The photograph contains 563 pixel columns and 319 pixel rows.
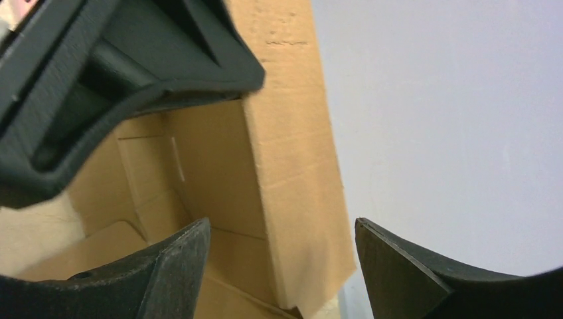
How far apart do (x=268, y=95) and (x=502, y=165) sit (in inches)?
14.13

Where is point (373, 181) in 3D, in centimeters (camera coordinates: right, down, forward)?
(15.3, 3.1, 51.1)

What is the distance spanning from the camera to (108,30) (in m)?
0.08

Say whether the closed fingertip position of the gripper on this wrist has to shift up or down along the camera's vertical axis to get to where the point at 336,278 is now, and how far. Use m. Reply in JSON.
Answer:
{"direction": "down", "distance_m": 0.047}

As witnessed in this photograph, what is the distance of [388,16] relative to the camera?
43.6cm

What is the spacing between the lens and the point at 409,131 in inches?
17.55

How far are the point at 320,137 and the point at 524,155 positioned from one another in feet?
1.04

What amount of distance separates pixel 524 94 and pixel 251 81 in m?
0.36

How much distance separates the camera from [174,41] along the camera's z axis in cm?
10.0

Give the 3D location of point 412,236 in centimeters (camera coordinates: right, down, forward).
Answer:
(20.9, 12.2, 47.6)

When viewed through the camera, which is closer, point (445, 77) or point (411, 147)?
point (445, 77)

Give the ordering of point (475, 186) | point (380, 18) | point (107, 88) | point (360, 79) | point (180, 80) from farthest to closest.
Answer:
point (360, 79)
point (380, 18)
point (475, 186)
point (180, 80)
point (107, 88)

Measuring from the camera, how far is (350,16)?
481 millimetres

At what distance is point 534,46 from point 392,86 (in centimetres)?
17.4

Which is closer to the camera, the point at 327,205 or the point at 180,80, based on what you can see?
the point at 180,80

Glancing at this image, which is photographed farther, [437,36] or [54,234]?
[437,36]

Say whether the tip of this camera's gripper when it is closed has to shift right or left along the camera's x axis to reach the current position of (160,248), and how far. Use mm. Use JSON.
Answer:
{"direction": "left", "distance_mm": 41}

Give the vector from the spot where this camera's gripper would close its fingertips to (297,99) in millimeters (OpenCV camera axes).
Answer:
(8, -63, 20)

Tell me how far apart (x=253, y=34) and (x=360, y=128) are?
397 mm

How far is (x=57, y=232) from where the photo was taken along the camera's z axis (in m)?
0.30

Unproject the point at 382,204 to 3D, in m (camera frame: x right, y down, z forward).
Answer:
(0.168, 0.072, 0.508)

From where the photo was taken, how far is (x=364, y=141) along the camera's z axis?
1.668ft

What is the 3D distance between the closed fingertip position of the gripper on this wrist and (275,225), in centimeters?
1.7

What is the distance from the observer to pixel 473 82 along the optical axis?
0.37 m

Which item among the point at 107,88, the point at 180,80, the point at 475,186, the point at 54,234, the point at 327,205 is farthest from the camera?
the point at 475,186

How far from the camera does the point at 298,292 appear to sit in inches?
6.94

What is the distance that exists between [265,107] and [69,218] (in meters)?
0.28
